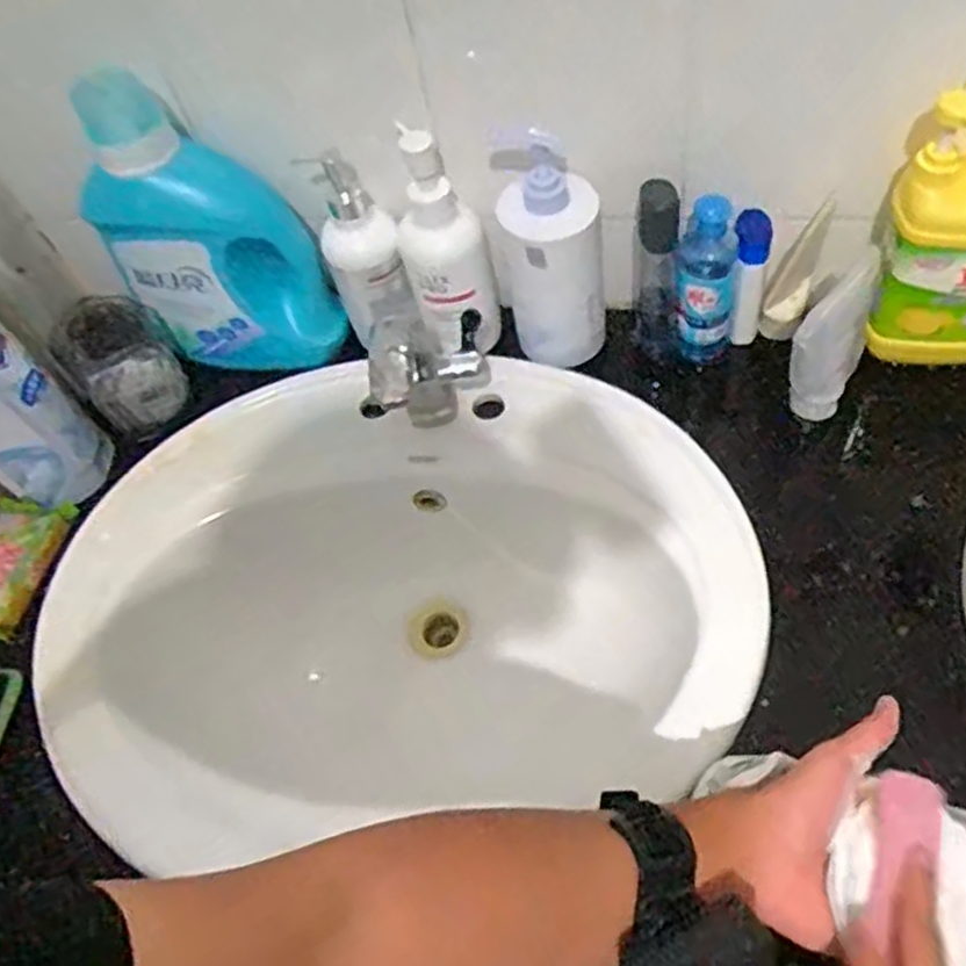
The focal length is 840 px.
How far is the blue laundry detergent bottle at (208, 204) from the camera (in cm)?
69.9
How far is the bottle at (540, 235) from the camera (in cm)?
72.5
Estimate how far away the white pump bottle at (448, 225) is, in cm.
70.9
